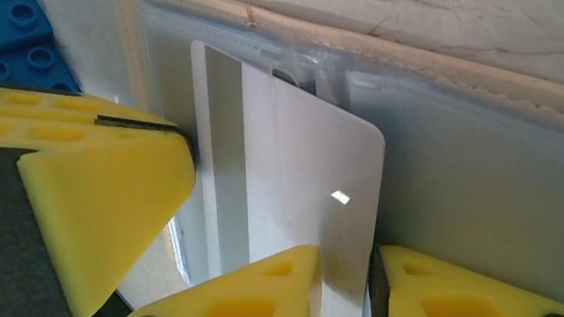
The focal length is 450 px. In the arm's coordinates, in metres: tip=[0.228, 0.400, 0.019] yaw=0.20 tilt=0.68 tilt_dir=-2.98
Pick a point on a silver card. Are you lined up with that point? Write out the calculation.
Silver card: pixel (311, 176)
Where the gripper would land if lowered vertically: (347, 268)
Offset right in the picture ≈ -0.011 m
Offset up in the picture ≈ 0.018 m
Picture right, in the arm's axes = (cos(yaw), sin(yaw)) = (cos(0.20), sin(0.20)) = (0.980, 0.199)
Picture up, in the arm's axes = (-sin(yaw), cos(yaw)) = (-0.199, 0.980)
Move = offset right * picture right + offset up * picture up = -0.011 * (0.980, 0.199) + 0.018 * (-0.199, 0.980) = (-0.014, 0.015) m
Goal = tip + move = (0.228, 0.400) + (-0.014, 0.015) = (0.214, 0.415) m
Distance to move = sqrt((-0.014)^2 + 0.015^2) = 0.021 m
Lined up (within 0.02 m)? 0.021 >= 0.02, so no
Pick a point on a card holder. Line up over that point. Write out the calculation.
Card holder: pixel (531, 199)
Where the gripper would land if lowered vertically: (347, 268)
Offset right in the picture ≈ 0.030 m
Offset up in the picture ≈ 0.029 m
Picture right, in the arm's axes = (cos(yaw), sin(yaw)) = (cos(0.20), sin(0.20)) = (0.980, 0.199)
Picture up, in the arm's axes = (-sin(yaw), cos(yaw)) = (-0.199, 0.980)
Move = offset right * picture right + offset up * picture up = 0.030 * (0.980, 0.199) + 0.029 * (-0.199, 0.980) = (0.024, 0.034) m
Goal = tip + move = (0.228, 0.400) + (0.024, 0.034) = (0.252, 0.434) m
Distance to move = sqrt(0.024^2 + 0.034^2) = 0.042 m
Lined up already (within 0.02 m)? 0.042 >= 0.02, so no
